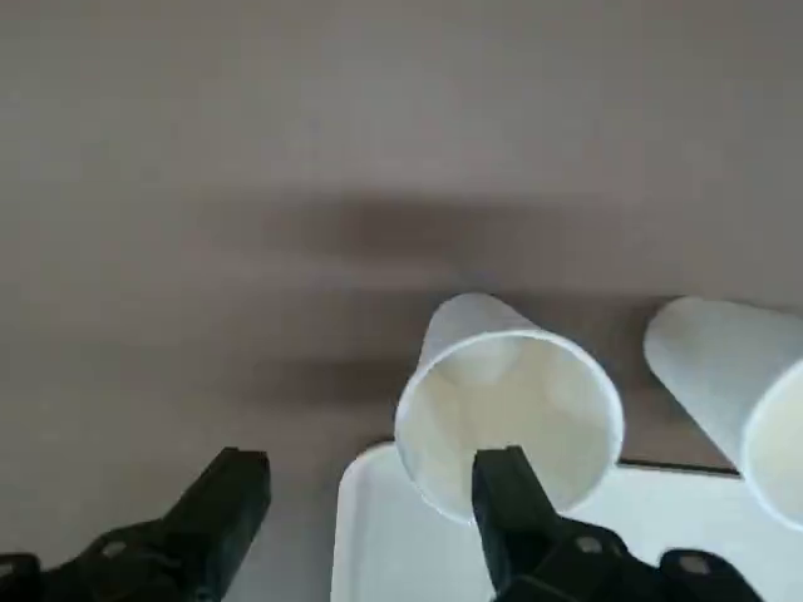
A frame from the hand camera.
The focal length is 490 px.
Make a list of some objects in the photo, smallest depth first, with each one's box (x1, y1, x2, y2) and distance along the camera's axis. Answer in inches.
- white paper cup: [645, 297, 803, 529]; 7.2 in
- white paper cup: [395, 293, 624, 523]; 10.3 in
- white plastic tray: [331, 444, 803, 602]; 11.6 in

